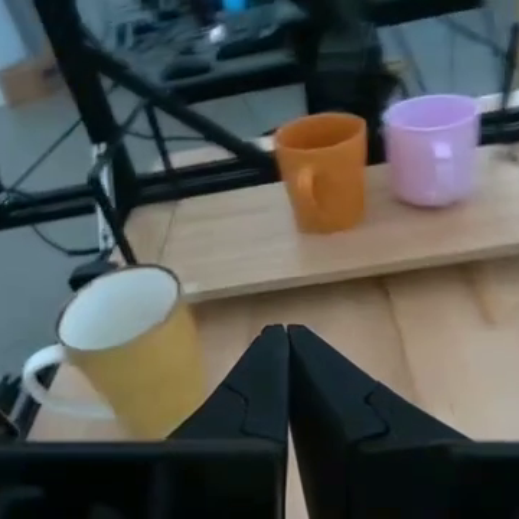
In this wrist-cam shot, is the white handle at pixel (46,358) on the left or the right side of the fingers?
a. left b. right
a
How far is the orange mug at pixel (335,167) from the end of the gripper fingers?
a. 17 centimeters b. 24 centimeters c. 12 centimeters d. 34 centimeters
d
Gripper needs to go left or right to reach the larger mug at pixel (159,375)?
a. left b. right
a
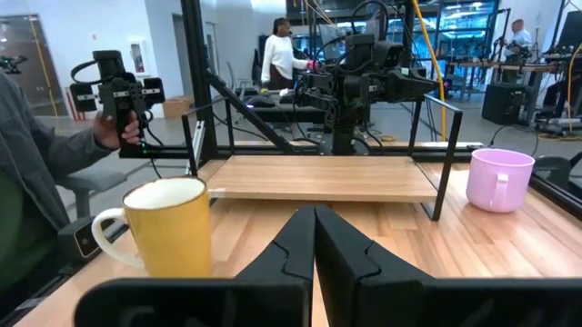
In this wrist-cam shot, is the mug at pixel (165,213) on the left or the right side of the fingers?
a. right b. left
b
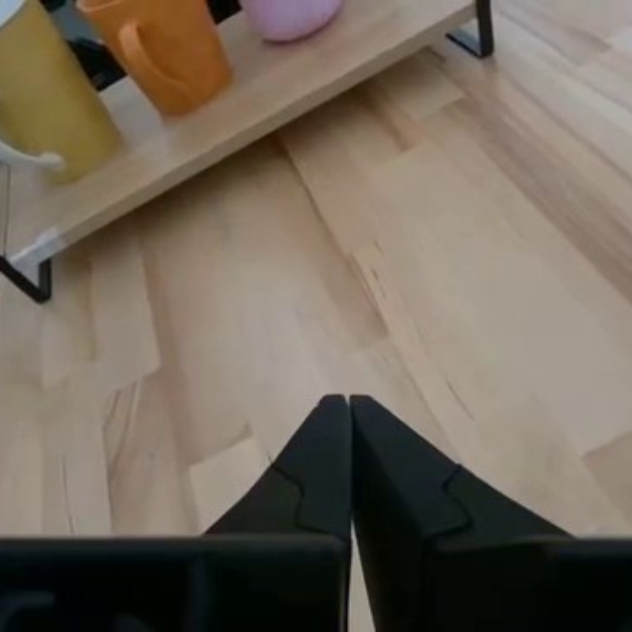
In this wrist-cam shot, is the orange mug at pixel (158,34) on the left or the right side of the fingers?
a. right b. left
b
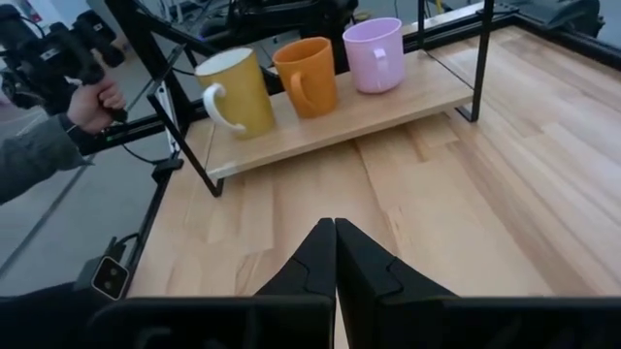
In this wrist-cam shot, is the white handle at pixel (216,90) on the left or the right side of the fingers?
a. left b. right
a
